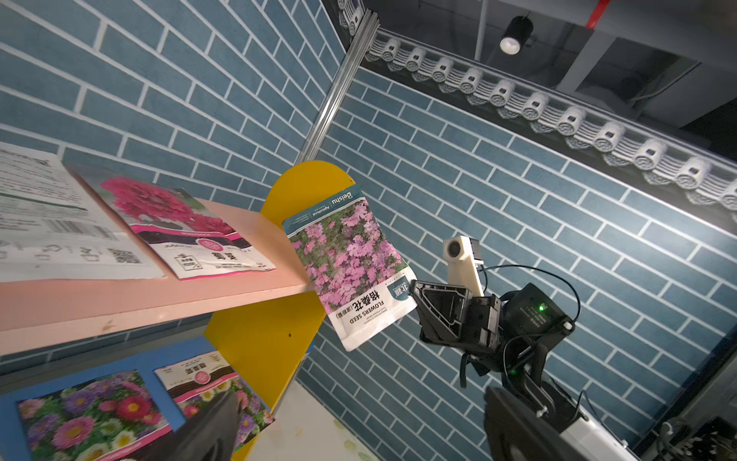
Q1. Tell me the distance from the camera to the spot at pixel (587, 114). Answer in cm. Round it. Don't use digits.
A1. fifty-seven centimetres

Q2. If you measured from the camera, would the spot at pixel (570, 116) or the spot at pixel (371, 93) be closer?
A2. the spot at pixel (570, 116)

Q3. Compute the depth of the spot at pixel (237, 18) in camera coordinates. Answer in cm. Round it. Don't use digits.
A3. forty-six centimetres

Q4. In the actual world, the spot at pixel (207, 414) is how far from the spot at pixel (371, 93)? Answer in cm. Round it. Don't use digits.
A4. eighty-one centimetres

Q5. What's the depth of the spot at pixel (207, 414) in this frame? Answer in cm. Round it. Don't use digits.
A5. eight centimetres

